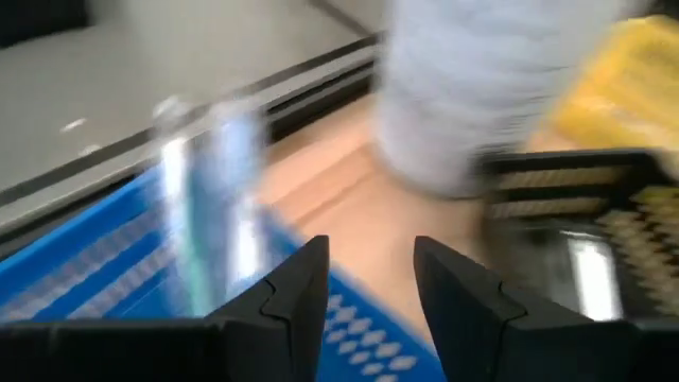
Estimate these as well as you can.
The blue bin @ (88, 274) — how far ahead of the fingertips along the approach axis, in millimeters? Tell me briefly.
Approx. 29 mm.

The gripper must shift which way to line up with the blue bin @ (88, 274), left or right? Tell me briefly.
Looks like left.

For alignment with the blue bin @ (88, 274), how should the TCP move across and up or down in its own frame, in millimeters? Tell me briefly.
Shift 119 mm left and 27 mm down.

